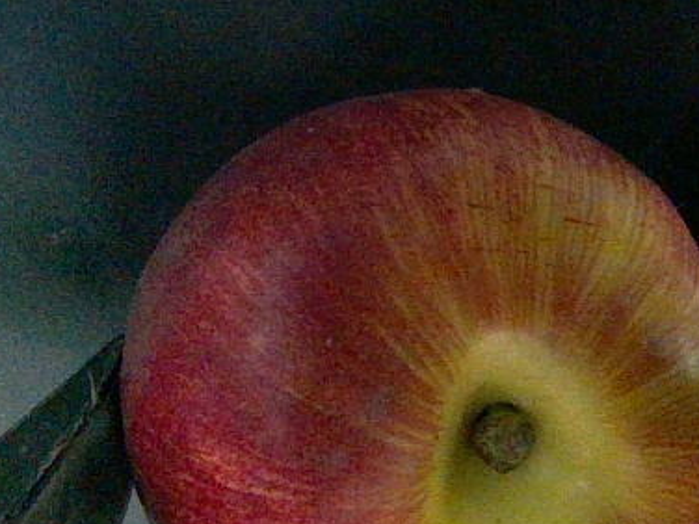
- Point to an apple.
- [430, 379]
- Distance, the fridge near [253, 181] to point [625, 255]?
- can't see any fridge
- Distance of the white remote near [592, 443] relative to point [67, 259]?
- white remote not found
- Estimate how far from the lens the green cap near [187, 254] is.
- not in the image
- distance from camera to point [463, 404]?
- about 78mm
